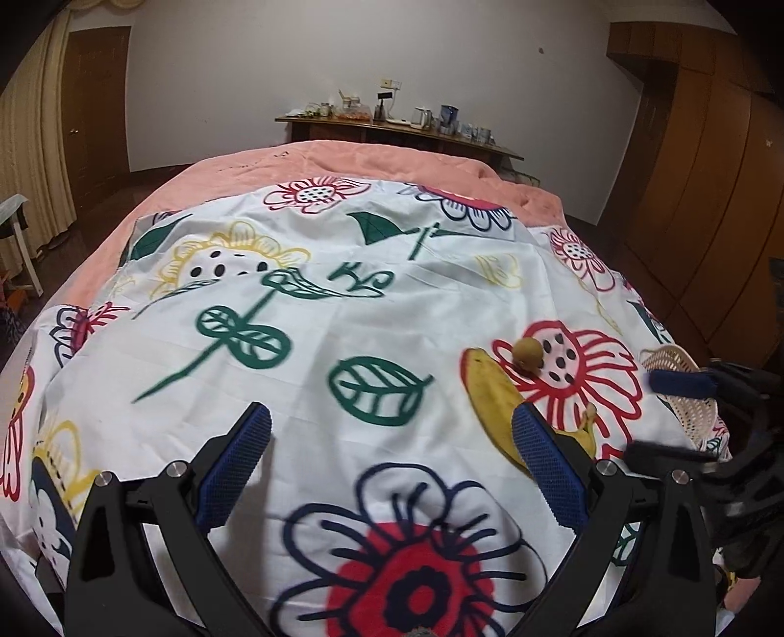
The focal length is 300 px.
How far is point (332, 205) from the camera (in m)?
0.479
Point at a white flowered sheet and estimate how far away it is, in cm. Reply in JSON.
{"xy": [343, 303], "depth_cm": 20.3}
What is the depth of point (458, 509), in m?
0.121
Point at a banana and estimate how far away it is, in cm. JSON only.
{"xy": [489, 396], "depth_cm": 17.0}
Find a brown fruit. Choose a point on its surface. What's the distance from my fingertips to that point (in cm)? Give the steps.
Where the fingertips would meet: pixel (388, 399), depth ≈ 13.1 cm
Brown fruit: pixel (527, 352), depth ≈ 22.3 cm
Ahead = object depth - fingertip depth = 22.3 - 13.1 = 9.2 cm
Right of the fingertips ≈ 11.2 cm
Down from the fingertips ≈ -1.0 cm
Straight-line distance = √(ahead² + right² + down²) = √(9.2² + 11.2² + (-1.0)²) = 14.5 cm
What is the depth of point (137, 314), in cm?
16.9
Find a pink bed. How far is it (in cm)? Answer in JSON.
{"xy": [372, 156], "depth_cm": 90.8}
